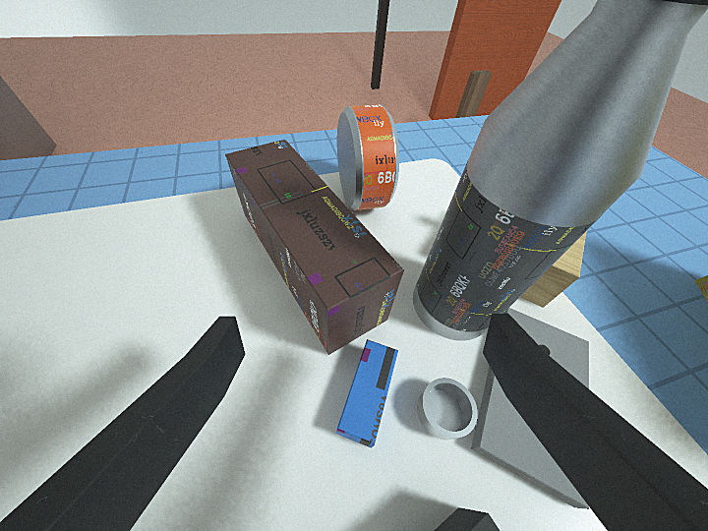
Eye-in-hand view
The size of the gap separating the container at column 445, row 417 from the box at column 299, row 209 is 5.0 cm.
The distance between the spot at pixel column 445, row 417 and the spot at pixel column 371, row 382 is 5.0 cm.
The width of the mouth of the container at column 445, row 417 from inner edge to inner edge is 2.5 cm.
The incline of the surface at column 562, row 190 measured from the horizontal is 90°.
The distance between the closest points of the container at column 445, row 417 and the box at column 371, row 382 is 1.9 cm.
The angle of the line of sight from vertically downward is 38°.
